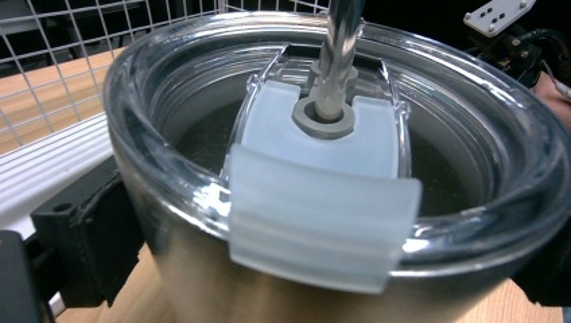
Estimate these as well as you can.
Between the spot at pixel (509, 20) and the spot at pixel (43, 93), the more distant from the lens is the spot at pixel (43, 93).
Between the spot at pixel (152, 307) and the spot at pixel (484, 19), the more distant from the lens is the spot at pixel (484, 19).
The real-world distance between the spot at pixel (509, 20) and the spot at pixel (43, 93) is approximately 51.1 centimeters.
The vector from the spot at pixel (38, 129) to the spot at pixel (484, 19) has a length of 46.6 centimeters.
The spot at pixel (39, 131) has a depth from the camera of 28.7 centimeters.
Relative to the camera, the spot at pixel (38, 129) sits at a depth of 28.8 centimeters.
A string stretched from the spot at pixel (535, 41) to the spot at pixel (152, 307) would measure 41.1 centimeters.
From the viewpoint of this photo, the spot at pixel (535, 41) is 29.4 centimeters away.
